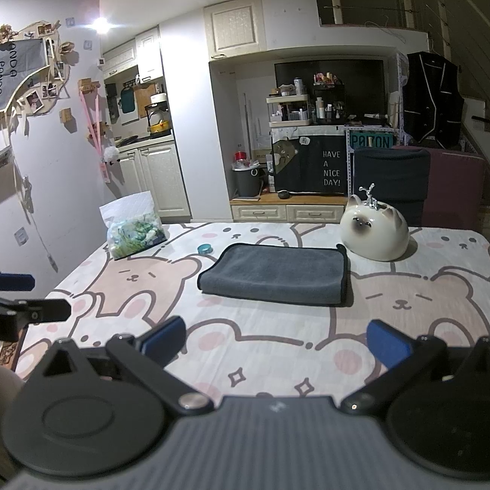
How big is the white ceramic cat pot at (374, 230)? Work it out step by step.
Physical size ≈ 17.7 cm
Edge pixels: (347, 203), (399, 257)
Size in pixels = √((399 − 347)² + (257 − 203)²) = 75 px
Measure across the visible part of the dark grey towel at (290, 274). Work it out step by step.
Physical size ≈ 30.5 cm
Edge pixels: (200, 273), (347, 275)
Size in pixels = √((347 − 200)² + (275 − 273)²) = 147 px
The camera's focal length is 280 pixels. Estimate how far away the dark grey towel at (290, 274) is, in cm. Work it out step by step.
Distance = focal length × physical size ÷ size in pixels = 280 × 30.5 ÷ 147 = 58.1 cm
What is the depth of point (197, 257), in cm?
71.0
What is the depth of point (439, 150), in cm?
168.1
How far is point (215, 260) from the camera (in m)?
0.689
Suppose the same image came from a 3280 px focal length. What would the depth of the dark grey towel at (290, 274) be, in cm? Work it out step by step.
Distance = focal length × physical size ÷ size in pixels = 3280 × 30.5 ÷ 147 = 680.5 cm
